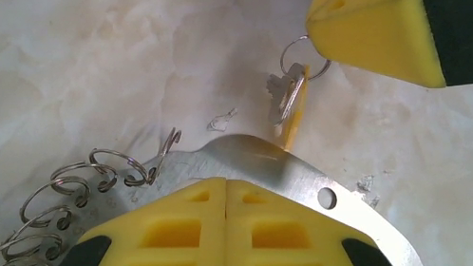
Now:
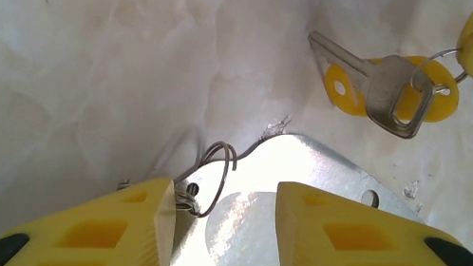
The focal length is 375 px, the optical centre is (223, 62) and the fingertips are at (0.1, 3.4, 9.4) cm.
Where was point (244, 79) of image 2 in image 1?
[196, 78]
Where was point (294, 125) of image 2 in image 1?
[240, 117]
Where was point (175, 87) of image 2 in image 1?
[138, 81]
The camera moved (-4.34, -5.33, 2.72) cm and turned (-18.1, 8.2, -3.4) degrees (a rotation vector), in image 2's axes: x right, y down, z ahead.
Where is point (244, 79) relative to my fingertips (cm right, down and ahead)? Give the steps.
Match in image 1: (196, 78)
Lens distortion: small
Corrected for the turn = (196, 78) rotated by (18.1, -8.2, 3.4) degrees = (141, -48)
Shift in y = -48 - 79 = -127 px
Pixels from centre = -48 - 62 = -110 px
Depth = (focal length · move down - pixels from centre · move ahead) / shift = (375 · (-5.33) - (-110) · 2.72) / (-127) = (-1998.75 - (-299.2)) / (-127) = -1699.55 / (-127) = 13.4 cm
Right of the camera = (x - centre x) · depth / focal length = (244 - 223) · 13.4 / 375 = 0.8 cm
Down from the camera = (y - centre y) · depth / focal length = (79 - 62) · 13.4 / 375 = 0.6 cm
From the fingertips = (right, down, depth) - fingertips = (0.8, 0.6, 13.4) - (0.1, 3.4, 9.4) = (0.7, -2.8, 4.0) cm
Between the fingers? no
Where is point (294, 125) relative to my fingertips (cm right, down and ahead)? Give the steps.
Match in image 1: (240, 117)
Lens distortion: small
Corrected for the turn = (240, 117) rotated by (18.1, -8.2, 3.4) degrees = (186, -3)
Shift in y = -3 - 125 = -128 px
Pixels from centre = -3 - 62 = -65 px
Depth = (focal length · move down - pixels from centre · move ahead) / shift = (375 · (-5.33) - (-65) · 2.72) / (-128) = (-1998.75 - (-176.8)) / (-128) = -1821.95 / (-128) = 14.2 cm
Right of the camera = (x - centre x) · depth / focal length = (294 - 223) · 14.2 / 375 = 2.7 cm
Down from the camera = (y - centre y) · depth / focal length = (125 - 62) · 14.2 / 375 = 2.4 cm
From the fingertips = (right, down, depth) - fingertips = (2.7, 2.4, 14.2) - (0.1, 3.4, 9.4) = (2.6, -1.0, 4.8) cm
Between the fingers? no
